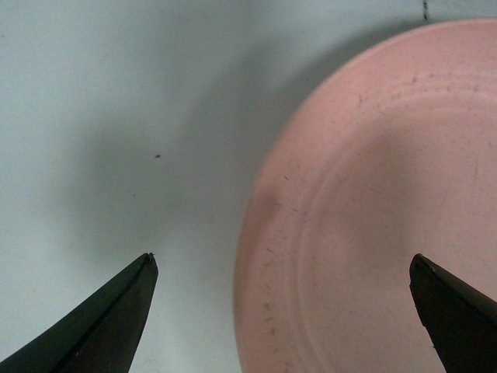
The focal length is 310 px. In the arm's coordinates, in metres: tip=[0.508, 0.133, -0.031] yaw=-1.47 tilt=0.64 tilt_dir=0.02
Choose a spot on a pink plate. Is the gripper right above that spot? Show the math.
Pink plate: at (378, 175)
Going straight down, the gripper lands at: (265, 250)
Error right in the picture ≈ 0.053 m
Error up in the picture ≈ 0.034 m
Picture right, in the arm's axes = (cos(yaw), sin(yaw)) = (cos(-1.47), sin(-1.47)) = (0.101, -0.995)
Picture up, in the arm's axes = (-sin(yaw), cos(yaw)) = (0.995, 0.101)
Move = error right · picture right + error up · picture up = 0.053 · (0.101, -0.995) + 0.034 · (0.995, 0.101) = (0.039, -0.049) m
Goal = tip + move = (0.508, 0.133) + (0.039, -0.049) = (0.547, 0.084) m
Length of the move = √(0.039² + (-0.049)²) = 0.063 m
Lined up (within 0.02 m)? 0.063 ≥ 0.02, so no
